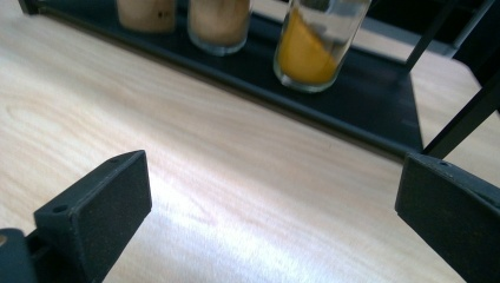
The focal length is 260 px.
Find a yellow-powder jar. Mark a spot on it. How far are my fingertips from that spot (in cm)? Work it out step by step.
Where the fingertips would meet: at (269, 161), depth ≈ 11.2 cm
Yellow-powder jar: at (318, 47), depth ≈ 20.5 cm
Forward = object depth - fingertip depth = 20.5 - 11.2 = 9.3 cm
Right of the fingertips ≈ 4.7 cm
Down from the fingertips ≈ -8.4 cm
Distance = √(forward² + right² + down²) = √(9.3² + 4.7² + (-8.4)²) = 13.4 cm
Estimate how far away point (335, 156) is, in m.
0.189
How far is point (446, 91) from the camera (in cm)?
33.0
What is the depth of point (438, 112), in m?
0.278
